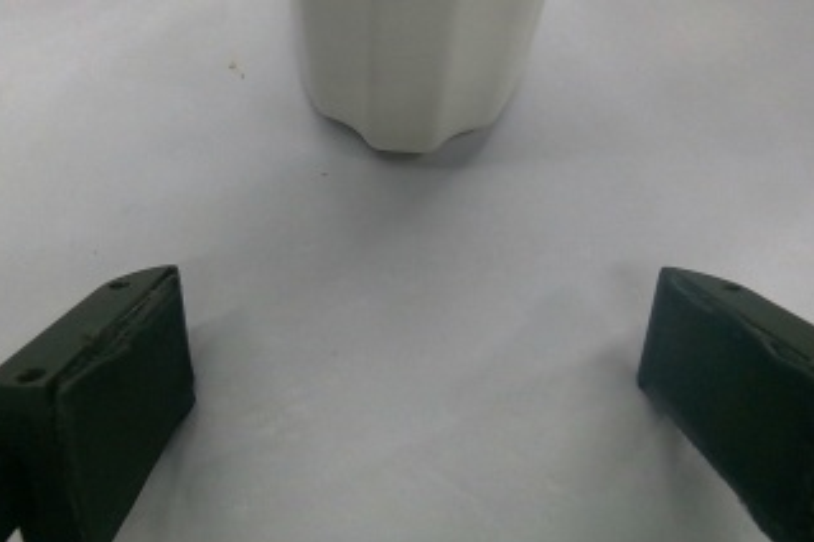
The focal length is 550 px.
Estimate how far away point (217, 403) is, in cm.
10.1
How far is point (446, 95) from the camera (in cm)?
10.7
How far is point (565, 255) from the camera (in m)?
0.11
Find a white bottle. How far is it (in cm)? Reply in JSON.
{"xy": [413, 62], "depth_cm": 9.9}
